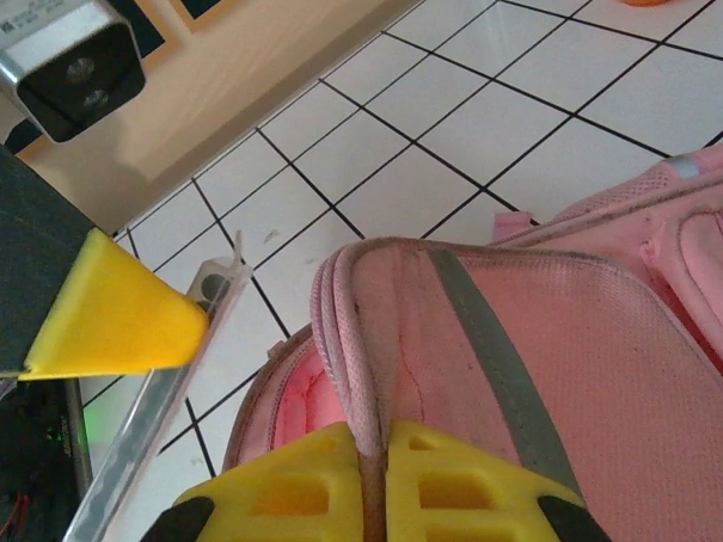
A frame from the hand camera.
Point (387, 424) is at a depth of 8.2 cm.
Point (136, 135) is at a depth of 59.7 cm.
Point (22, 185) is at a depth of 10.6 cm.
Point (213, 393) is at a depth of 38.0 cm.
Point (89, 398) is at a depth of 43.4 cm.
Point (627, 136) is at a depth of 36.0 cm.
